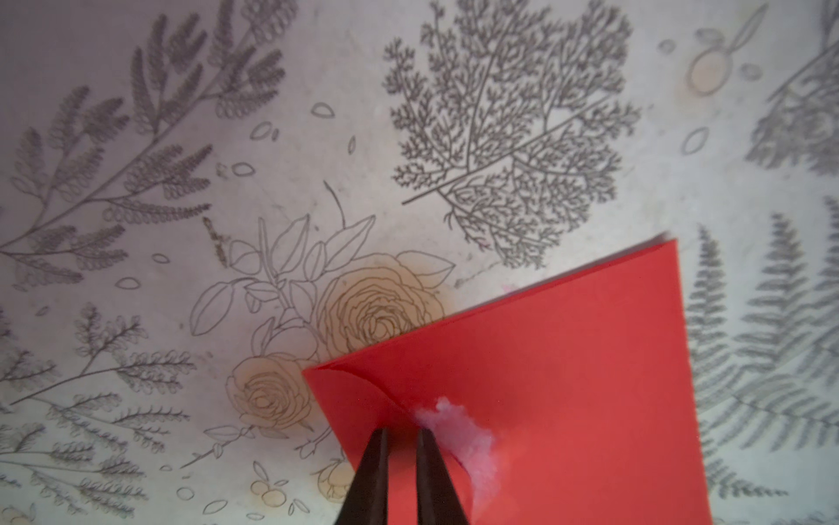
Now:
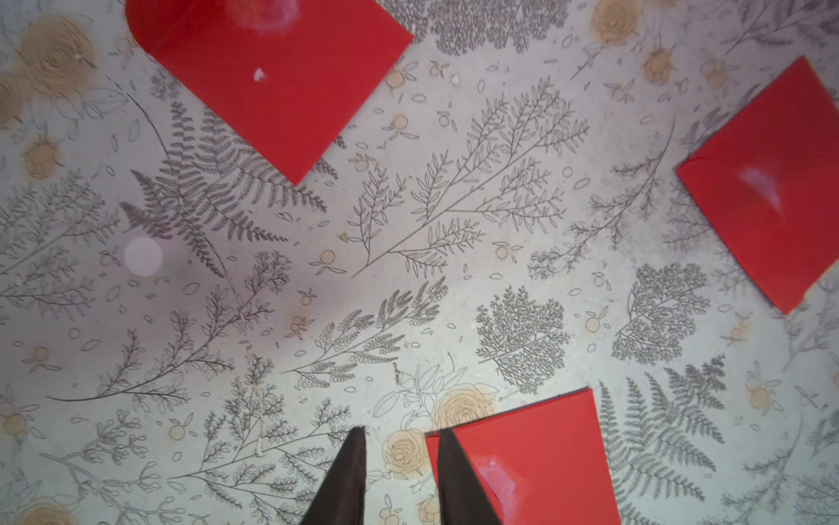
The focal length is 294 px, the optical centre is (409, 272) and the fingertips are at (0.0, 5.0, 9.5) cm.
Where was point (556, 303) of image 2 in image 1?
[610, 12]
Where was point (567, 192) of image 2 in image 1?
out of view
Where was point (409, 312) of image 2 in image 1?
[208, 82]
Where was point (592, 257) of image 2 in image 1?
out of view
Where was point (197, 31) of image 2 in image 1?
out of view
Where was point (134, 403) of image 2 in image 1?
out of view
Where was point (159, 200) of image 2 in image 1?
out of view
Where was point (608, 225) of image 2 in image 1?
out of view
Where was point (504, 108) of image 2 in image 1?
out of view
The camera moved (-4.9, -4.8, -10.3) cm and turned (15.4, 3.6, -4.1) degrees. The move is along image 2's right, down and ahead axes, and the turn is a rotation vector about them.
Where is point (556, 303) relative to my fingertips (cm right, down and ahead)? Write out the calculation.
Same point in image 1: (610, 12)
Lens distortion: small
Corrected for the turn = (610, 12) rotated by (-15.4, -3.6, 4.1) degrees = (567, 145)
Parallax in y = 145 - 303 = -158 px
Pixels from centre = 145 - 272 = -127 px
Depth = (focal length × move down - pixels from centre × move ahead) / parallax = (294 × (-4.8) - (-127) × (-10.3)) / (-158) = (-1411.2 - 1308.1) / (-158) = -2719.3 / (-158) = 17.2 cm
Right of the camera = (x - centre x) × depth / focal length = (556 - 409) × 17.2 / 294 = 8.6 cm
Down from the camera = (y - centre y) × depth / focal length = (303 - 272) × 17.2 / 294 = 1.8 cm
From the fingertips = (right, down, depth) - fingertips = (8.6, 1.8, 17.2) - (0.0, 5.0, 9.5) = (8.6, -3.2, 7.7) cm
Is that point where the fingertips would close? no
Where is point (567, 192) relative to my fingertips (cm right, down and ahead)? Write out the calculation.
Same point in image 1: out of view, so can't triangulate
Estimated depth ≈ 17.8 cm
Right of the camera ≈ 9.6 cm
Down from the camera ≈ -4.6 cm
From the fingertips = (right, down, depth) - fingertips = (9.6, -4.6, 17.8) - (0.0, 5.0, 9.5) = (9.6, -9.6, 8.3) cm
Is that point where the fingertips would close? no
